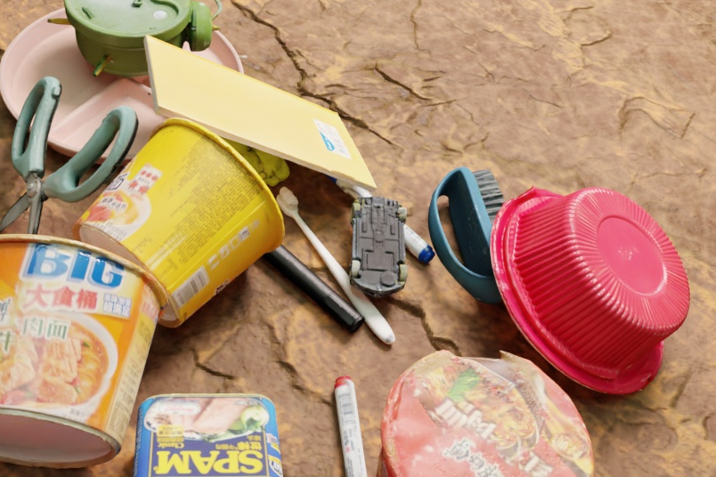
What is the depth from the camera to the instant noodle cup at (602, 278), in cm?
67.5
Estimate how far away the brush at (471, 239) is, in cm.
72.5
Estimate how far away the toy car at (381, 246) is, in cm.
70.3
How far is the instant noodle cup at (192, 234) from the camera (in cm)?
63.3
